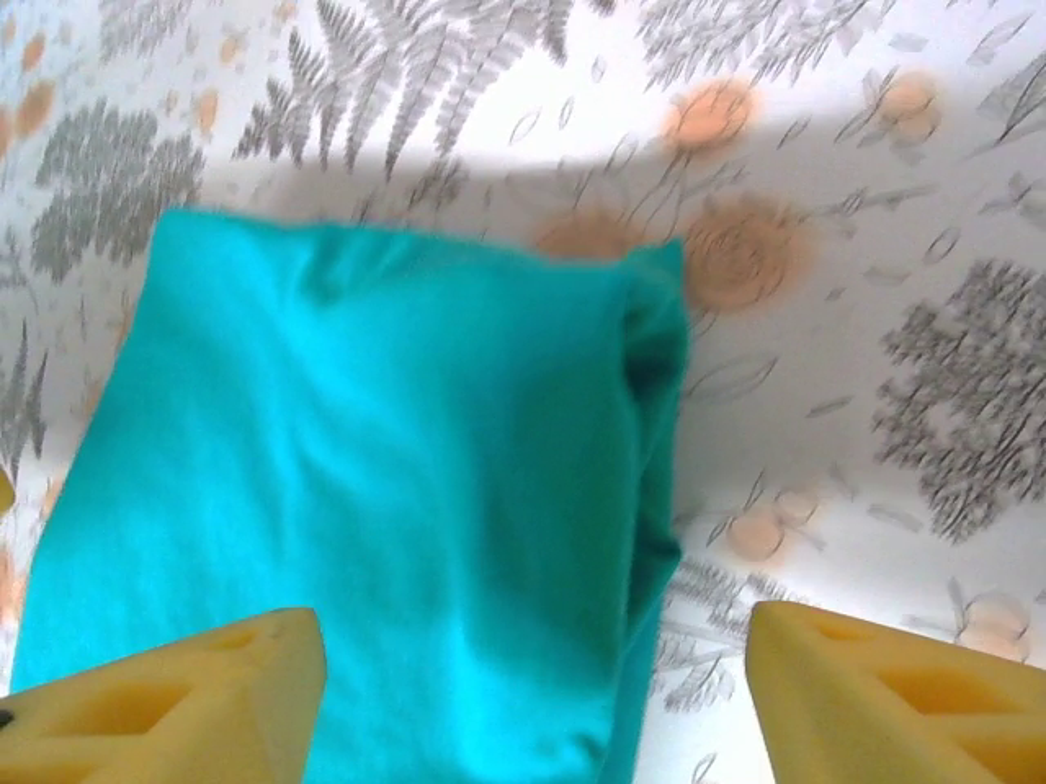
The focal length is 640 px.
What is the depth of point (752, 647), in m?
0.09
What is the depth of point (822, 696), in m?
0.07
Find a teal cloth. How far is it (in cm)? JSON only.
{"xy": [401, 433], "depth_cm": 13.4}
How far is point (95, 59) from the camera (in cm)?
31.1
